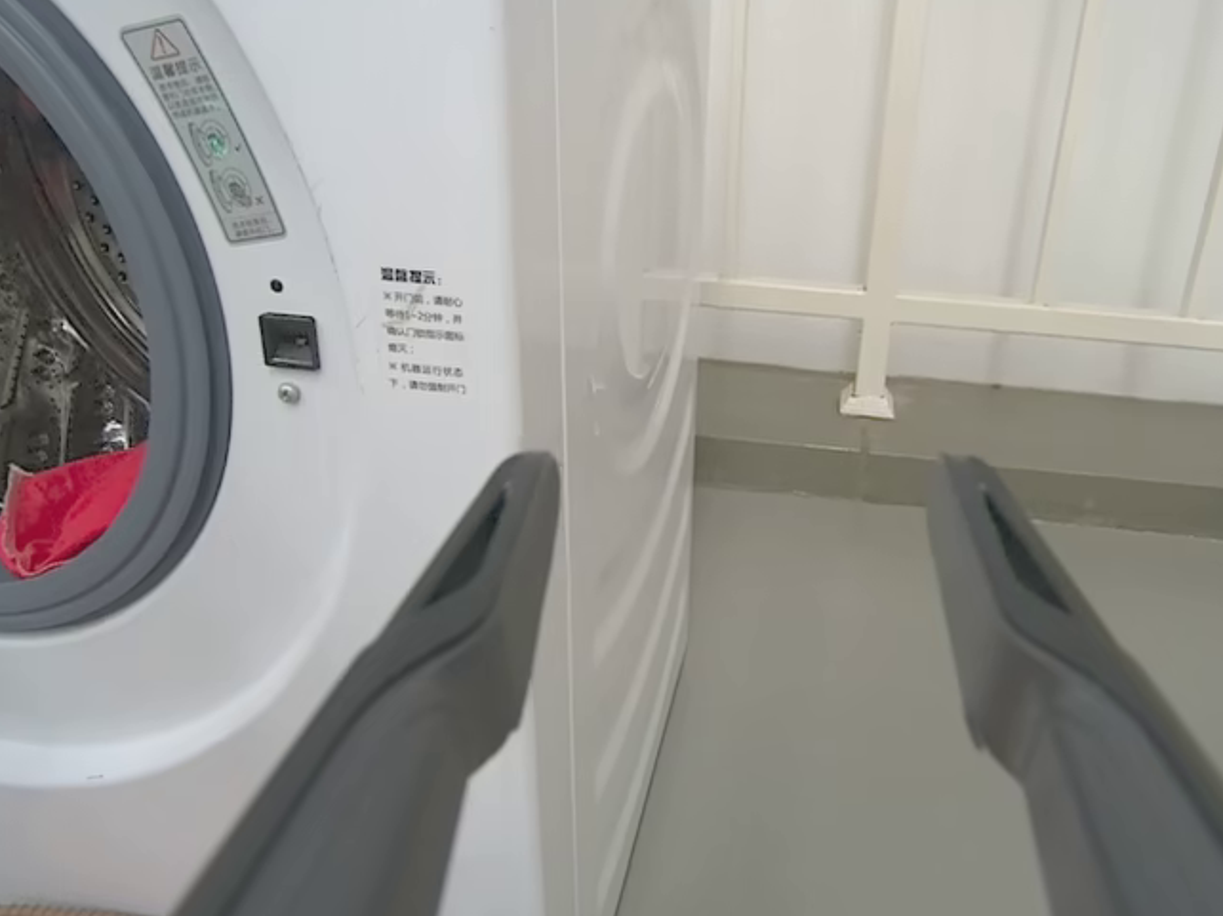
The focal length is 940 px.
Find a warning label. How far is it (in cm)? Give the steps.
Pixel: (159, 40)
Opposite edges: (150, 23), (263, 239)
Apparent size = √((263 − 150)² + (239 − 23)²) = 244 px
Real size ≈ 8.4 cm
Distance from the camera = focal length × real size ÷ apparent size = 940 × 8.4 ÷ 244 = 32.4 cm
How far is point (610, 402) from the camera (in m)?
0.47
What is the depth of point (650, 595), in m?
0.65
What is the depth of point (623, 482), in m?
0.52
